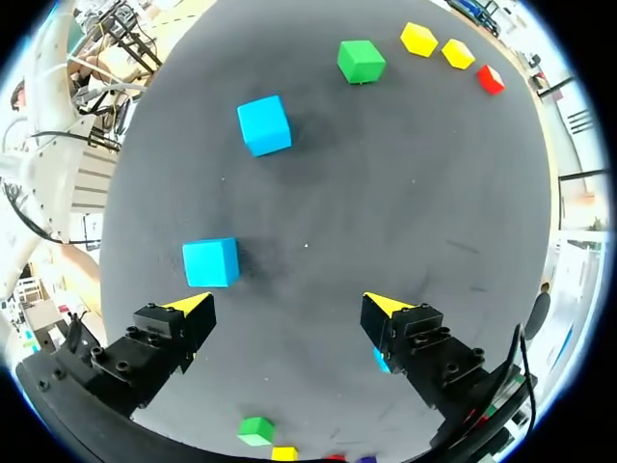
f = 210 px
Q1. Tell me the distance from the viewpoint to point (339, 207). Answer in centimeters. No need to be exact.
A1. 14

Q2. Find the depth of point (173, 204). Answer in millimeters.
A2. 151

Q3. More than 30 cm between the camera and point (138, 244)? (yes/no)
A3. no

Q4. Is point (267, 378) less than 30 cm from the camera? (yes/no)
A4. yes

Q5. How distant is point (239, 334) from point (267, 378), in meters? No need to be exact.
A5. 0.06

